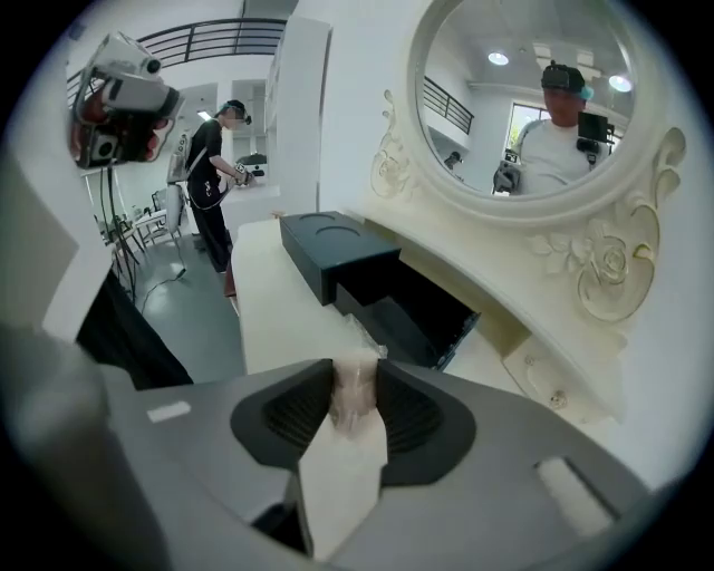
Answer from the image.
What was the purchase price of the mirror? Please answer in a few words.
The photograph cannot show this.
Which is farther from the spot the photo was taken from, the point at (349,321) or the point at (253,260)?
The point at (253,260)
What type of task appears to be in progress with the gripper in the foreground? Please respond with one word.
Grasping
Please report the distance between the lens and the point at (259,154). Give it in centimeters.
About 154.6 centimeters
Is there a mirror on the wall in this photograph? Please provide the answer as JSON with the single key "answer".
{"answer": "yes"}
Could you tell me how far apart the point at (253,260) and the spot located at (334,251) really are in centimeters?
About 21.9 centimeters
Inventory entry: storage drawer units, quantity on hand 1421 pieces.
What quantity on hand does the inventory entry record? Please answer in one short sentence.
The inventory entry records 1421 pieces on hand.
